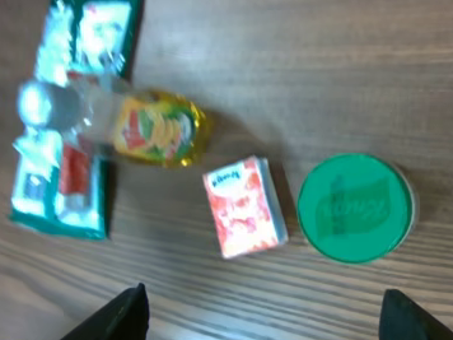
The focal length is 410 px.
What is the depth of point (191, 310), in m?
0.383
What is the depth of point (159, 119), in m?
0.324
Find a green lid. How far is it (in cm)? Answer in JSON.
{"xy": [356, 198], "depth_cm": 24.1}
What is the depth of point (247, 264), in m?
0.361
